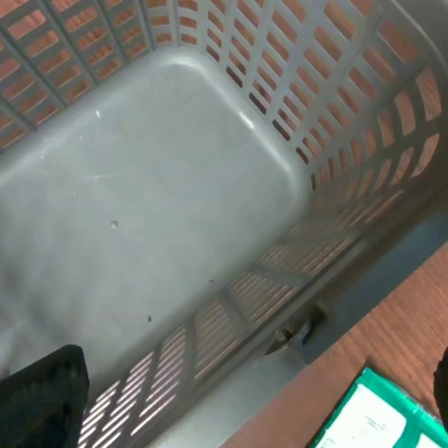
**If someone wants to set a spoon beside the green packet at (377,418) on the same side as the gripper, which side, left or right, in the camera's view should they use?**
Left

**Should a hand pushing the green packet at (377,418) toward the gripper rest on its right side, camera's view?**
Yes

